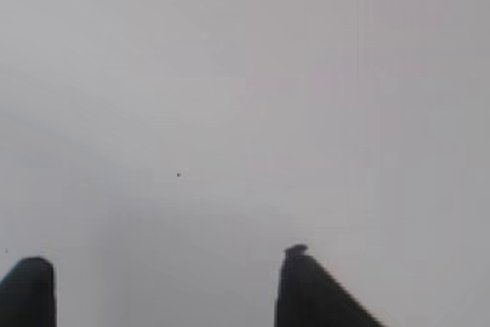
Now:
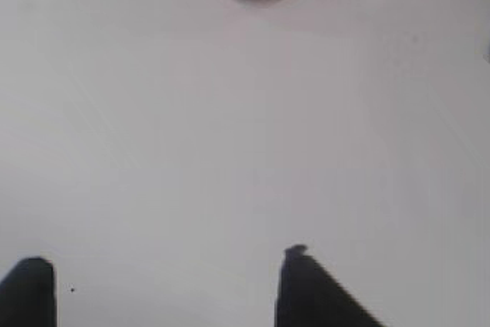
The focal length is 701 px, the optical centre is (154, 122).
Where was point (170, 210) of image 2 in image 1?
[276, 92]
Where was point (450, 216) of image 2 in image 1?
out of view
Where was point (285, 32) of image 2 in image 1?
out of view
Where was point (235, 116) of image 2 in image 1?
out of view
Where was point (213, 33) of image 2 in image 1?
out of view
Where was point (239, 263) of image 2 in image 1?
[349, 146]
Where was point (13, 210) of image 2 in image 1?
[115, 93]
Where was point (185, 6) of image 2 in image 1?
out of view
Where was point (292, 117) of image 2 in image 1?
out of view
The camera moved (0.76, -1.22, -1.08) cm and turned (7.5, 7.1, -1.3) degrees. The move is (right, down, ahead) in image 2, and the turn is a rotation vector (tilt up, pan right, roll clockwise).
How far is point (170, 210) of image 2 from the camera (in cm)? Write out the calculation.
Match in image 1: (276, 92)
Lens distortion: small
Without the rotation = (276, 92) rotated by (-7.5, -7.1, 1.3) degrees = (188, 186)
Parallax in y = 186 − 210 = -24 px
Pixels from centre = 186 − 122 = 64 px
Depth = (focal length × move down − pixels from centre × move ahead) / parallax = (701 × (-1.22) − 64 × (-1.08)) / (-24) = (-855.22 − (-69.12)) / (-24) = -786.1 / (-24) = 32.8 cm
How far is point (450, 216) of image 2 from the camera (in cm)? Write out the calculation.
Match in image 1: out of view, so can't triangulate
Depth by eye ≈ 35.8 cm
